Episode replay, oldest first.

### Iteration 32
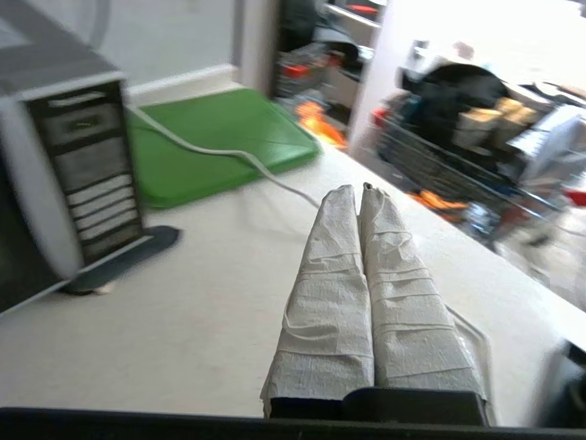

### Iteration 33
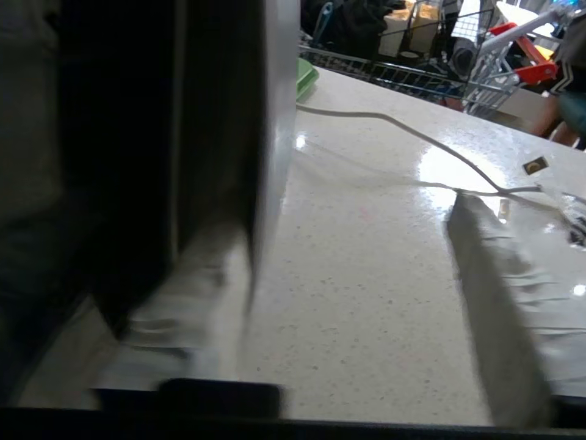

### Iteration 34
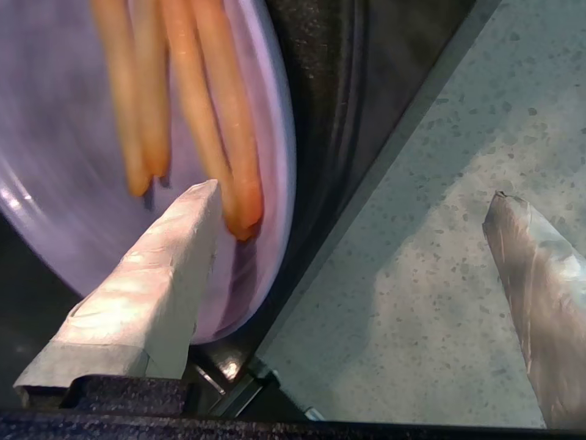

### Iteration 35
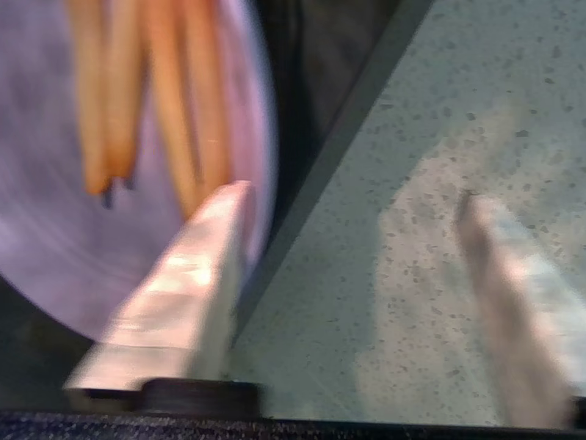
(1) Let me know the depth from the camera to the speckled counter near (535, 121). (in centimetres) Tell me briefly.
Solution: About 13.5 centimeters.
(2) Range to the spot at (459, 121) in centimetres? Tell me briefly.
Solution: It's roughly 14.9 centimeters from the lens.
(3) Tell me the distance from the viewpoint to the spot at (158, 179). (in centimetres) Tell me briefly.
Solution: Depth: 15.5 centimeters.
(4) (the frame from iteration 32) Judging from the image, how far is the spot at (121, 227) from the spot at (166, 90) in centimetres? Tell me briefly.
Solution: 49.1 centimeters
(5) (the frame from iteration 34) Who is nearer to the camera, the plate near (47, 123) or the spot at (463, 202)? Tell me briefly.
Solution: The spot at (463, 202) is nearer.
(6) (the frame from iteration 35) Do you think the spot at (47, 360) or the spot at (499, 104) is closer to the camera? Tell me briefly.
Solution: That would be the spot at (499, 104).
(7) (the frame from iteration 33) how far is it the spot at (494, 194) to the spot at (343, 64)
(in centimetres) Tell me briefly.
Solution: Estimated: 68.5 centimeters.
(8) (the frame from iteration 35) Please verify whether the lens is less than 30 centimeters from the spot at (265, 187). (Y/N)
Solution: Y
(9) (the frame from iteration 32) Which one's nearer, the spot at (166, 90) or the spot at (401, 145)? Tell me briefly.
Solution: That would be the spot at (166, 90).
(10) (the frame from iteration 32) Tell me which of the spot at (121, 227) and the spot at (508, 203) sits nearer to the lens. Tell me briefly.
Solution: The nearer one is the spot at (121, 227).
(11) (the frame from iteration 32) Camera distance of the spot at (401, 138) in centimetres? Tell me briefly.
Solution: About 122.4 centimeters.
